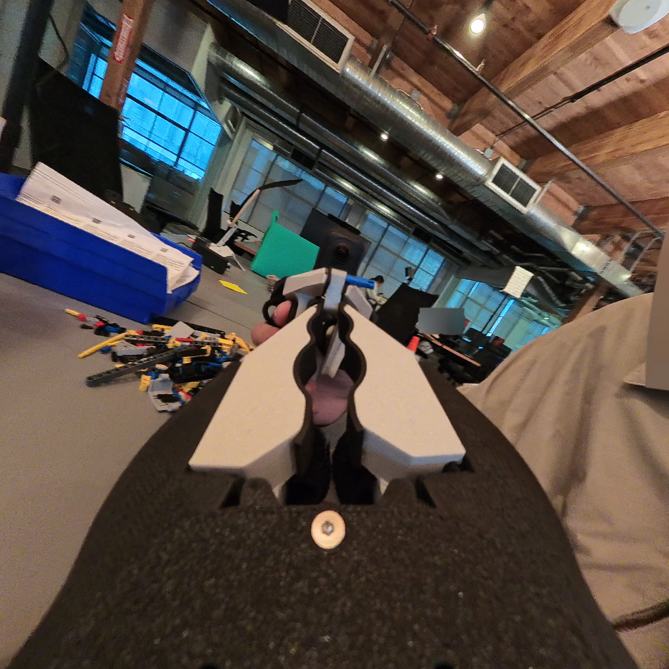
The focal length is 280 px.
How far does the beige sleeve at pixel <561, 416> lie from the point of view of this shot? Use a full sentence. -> The depth of the beige sleeve at pixel <561, 416> is 29.7 cm.
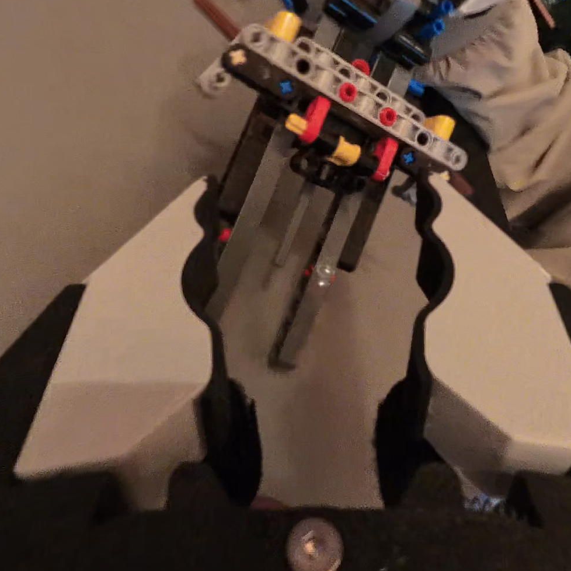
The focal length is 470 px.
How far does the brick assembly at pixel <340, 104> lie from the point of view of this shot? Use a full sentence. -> The depth of the brick assembly at pixel <340, 104> is 13.3 cm.
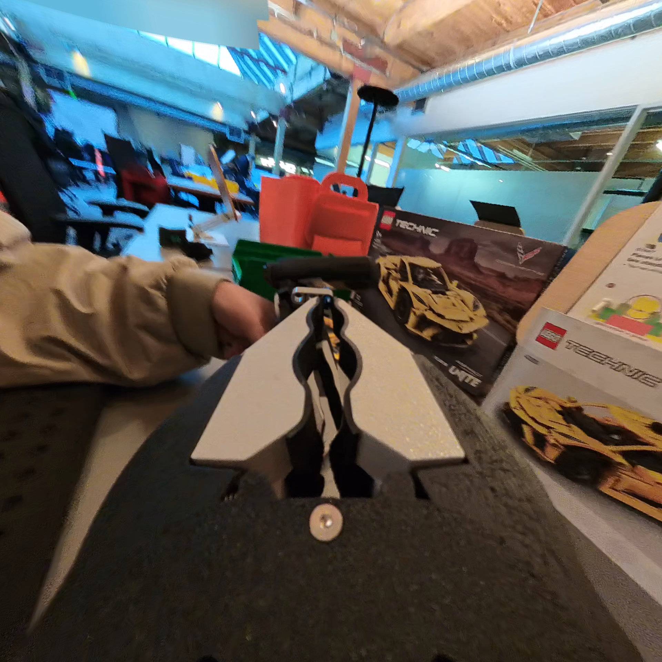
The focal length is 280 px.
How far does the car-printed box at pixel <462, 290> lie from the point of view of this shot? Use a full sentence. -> The depth of the car-printed box at pixel <462, 290> is 49.2 cm.
